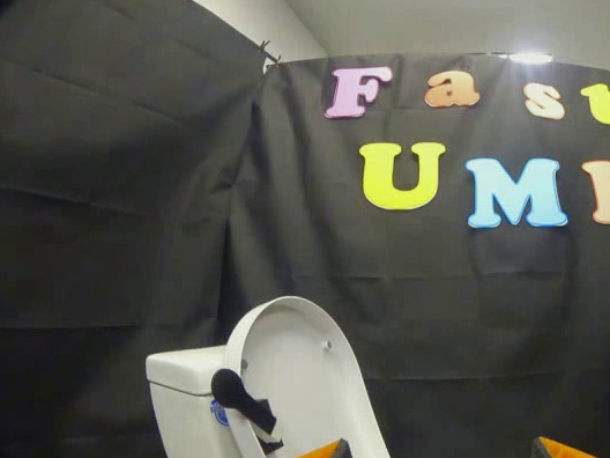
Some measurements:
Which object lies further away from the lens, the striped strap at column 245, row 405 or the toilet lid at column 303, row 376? the toilet lid
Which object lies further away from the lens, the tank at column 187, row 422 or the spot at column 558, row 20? the spot at column 558, row 20
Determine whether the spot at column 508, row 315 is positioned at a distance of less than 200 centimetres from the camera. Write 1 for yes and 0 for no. 1
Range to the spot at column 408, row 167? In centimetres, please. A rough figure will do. 142 centimetres
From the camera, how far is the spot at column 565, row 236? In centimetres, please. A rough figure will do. 110 centimetres
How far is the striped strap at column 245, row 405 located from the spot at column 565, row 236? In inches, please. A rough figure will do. 48 inches
